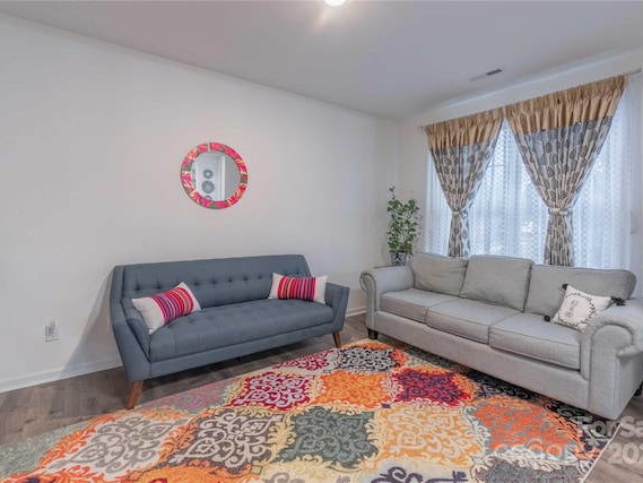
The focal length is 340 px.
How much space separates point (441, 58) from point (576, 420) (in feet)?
9.43

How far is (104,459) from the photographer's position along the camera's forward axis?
1793mm

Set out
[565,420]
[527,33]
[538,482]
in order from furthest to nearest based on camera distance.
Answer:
[527,33]
[565,420]
[538,482]

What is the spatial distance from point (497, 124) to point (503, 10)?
4.94ft

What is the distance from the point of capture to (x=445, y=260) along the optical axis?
3.55 meters

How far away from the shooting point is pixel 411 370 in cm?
280

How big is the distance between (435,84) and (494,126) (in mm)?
780

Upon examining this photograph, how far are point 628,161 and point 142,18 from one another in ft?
12.9

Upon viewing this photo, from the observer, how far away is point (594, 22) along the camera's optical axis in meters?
2.30

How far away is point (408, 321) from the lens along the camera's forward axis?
312cm

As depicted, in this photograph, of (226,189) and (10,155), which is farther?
(226,189)

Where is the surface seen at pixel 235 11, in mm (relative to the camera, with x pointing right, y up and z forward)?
(-583, 1564, 2329)

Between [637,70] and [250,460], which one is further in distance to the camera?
[637,70]

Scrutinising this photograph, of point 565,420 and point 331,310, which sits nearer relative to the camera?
point 565,420

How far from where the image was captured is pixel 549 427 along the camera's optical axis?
6.63ft

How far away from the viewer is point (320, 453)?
1.81 m

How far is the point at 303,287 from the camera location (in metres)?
3.33

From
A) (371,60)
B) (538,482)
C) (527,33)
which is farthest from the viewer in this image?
(371,60)

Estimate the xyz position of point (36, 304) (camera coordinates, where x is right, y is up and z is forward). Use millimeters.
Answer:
(-2161, -481, 2646)

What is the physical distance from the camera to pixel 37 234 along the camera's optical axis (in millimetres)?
2622

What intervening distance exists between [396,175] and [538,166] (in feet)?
6.32

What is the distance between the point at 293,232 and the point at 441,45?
2.32 meters

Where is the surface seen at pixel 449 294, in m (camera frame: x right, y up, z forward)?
(1.31, -0.54, 3.41)
